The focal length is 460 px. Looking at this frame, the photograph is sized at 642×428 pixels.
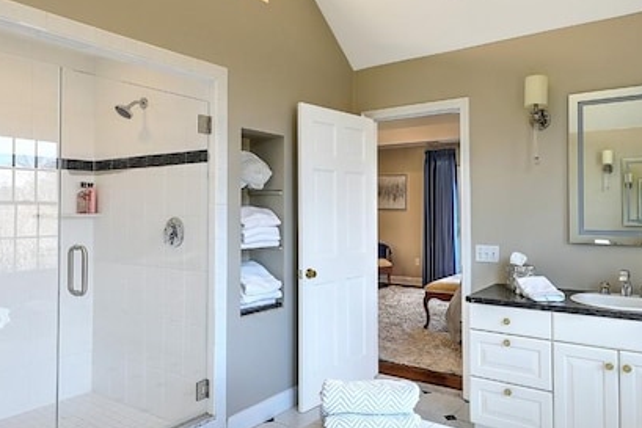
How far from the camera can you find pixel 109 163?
132 inches

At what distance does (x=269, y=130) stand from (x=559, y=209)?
1.90 metres

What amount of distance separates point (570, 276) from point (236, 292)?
6.62 feet

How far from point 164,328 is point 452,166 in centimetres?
550

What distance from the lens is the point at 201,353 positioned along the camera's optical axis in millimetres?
2738

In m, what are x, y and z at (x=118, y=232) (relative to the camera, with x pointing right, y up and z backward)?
(-1.37, -0.12, -3.35)

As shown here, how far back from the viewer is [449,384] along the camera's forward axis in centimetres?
332

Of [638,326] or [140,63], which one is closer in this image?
[638,326]

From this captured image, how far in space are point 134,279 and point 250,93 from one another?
4.92 ft

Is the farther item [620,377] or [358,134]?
[358,134]

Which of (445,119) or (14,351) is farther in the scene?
(445,119)

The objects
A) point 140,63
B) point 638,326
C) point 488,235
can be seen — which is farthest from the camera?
point 488,235

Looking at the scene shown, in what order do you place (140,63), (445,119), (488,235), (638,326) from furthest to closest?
(445,119)
(488,235)
(140,63)
(638,326)

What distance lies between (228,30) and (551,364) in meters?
2.56

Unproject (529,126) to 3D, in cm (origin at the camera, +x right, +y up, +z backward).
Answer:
(135, 57, -278)

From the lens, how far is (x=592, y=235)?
257 cm

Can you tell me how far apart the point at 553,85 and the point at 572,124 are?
28 cm

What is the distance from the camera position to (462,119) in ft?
10.1

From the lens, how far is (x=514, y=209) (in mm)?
2871

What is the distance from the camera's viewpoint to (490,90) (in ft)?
9.70

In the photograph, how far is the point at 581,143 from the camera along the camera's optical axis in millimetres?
2604

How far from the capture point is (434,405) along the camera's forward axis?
3014 mm

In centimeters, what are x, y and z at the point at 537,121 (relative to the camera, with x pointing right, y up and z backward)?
(136, 58, -271)
